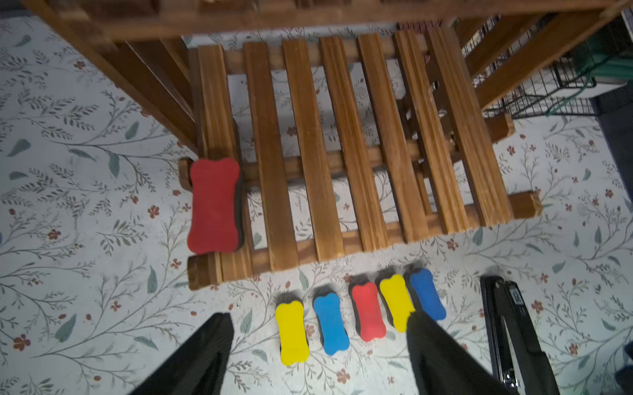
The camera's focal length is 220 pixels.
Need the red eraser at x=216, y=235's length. around 65 mm
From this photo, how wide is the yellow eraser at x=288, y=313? around 32 mm
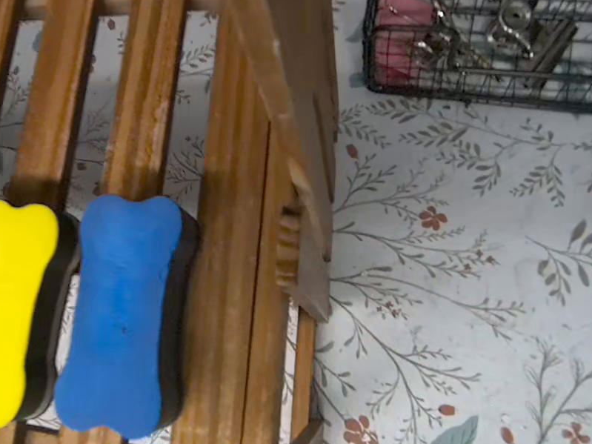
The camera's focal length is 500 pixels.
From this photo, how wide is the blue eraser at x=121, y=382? around 36 mm
